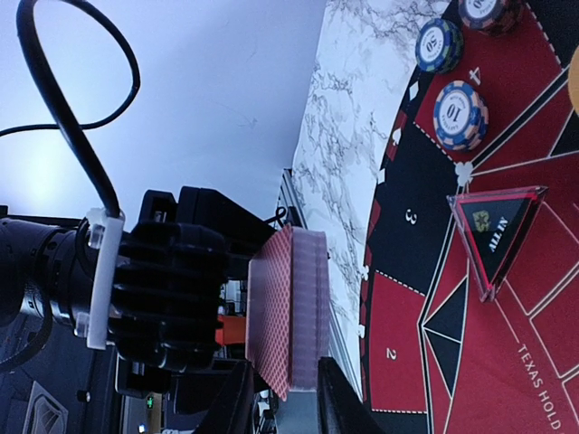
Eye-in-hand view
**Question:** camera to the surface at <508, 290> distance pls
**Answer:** 13.1 centimetres.

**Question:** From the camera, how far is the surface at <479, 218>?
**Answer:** 15.2 centimetres.

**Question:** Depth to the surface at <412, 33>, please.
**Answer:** 21.7 centimetres.

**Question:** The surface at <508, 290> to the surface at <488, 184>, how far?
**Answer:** 6.0 centimetres.

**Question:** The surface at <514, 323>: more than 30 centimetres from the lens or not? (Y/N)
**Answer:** N.

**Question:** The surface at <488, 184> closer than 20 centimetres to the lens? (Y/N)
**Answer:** Y.

